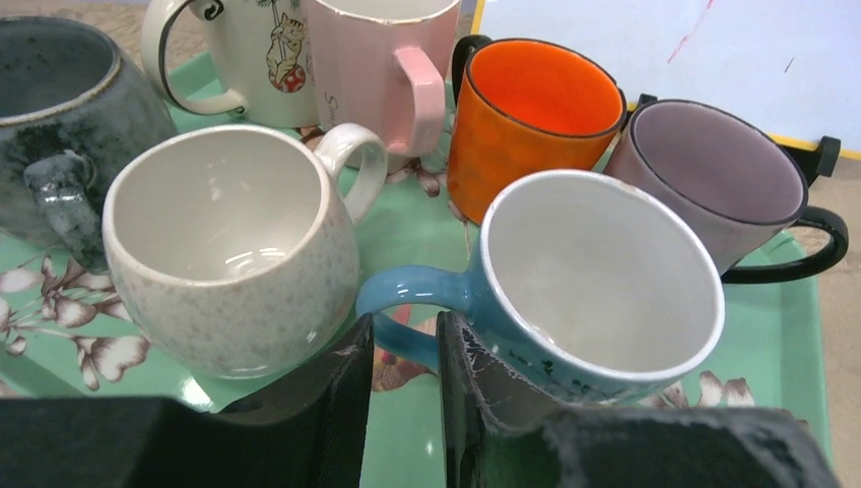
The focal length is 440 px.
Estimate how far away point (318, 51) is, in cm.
22.0
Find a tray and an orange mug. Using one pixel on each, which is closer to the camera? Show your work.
Tray: at (81, 355), depth ≈ 20.1 cm
Orange mug: at (542, 107), depth ≈ 27.6 cm
Compare the depths: 20.1 < 27.6
Closer to the camera: tray
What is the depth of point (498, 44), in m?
0.249
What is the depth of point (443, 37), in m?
0.216
